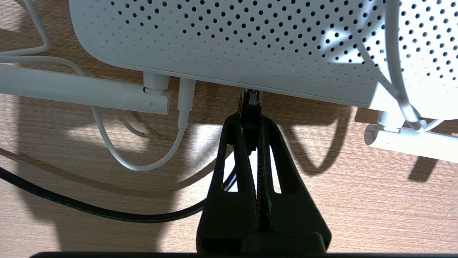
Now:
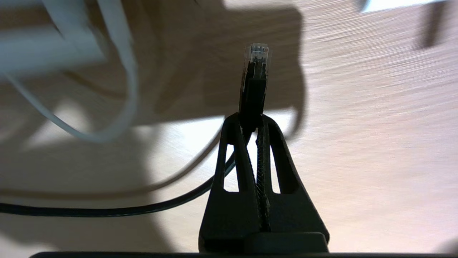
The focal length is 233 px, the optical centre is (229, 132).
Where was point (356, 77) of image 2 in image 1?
[344, 184]
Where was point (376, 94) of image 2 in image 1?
[356, 202]
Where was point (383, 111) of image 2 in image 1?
[358, 216]
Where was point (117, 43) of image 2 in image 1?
[180, 109]
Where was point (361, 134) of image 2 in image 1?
[336, 228]
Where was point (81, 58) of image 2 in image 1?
[151, 111]
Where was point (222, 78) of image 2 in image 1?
hidden
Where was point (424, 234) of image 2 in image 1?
out of view
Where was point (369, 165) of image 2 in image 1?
out of view
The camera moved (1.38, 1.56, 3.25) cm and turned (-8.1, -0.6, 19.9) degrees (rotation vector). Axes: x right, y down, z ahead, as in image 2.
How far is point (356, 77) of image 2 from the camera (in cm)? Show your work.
In image 1: (344, 184)
Lens distortion: small
With the camera's turn undone = (344, 184) rotated by (8.1, 0.6, -19.9) degrees = (351, 109)
Parallax in y = 109 - 77 = 32 px
Pixels from centre = 109 - 132 = -23 px
Depth = (focal length · move down - pixels from centre · move ahead) / parallax = (233 · 1.56 - (-23) · 3.25) / 32 = (363.48 - (-74.75)) / 32 = 438.23 / 32 = 13.7 cm
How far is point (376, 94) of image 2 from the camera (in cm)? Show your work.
In image 1: (356, 202)
Lens distortion: small
With the camera's turn undone = (356, 202) rotated by (8.1, 0.6, -19.9) degrees = (367, 122)
Parallax in y = 122 - 94 = 28 px
Pixels from centre = 122 - 132 = -10 px
Depth = (focal length · move down - pixels from centre · move ahead) / parallax = (233 · 1.56 - (-10) · 3.25) / 28 = (363.48 - (-32.5)) / 28 = 395.98 / 28 = 14.1 cm
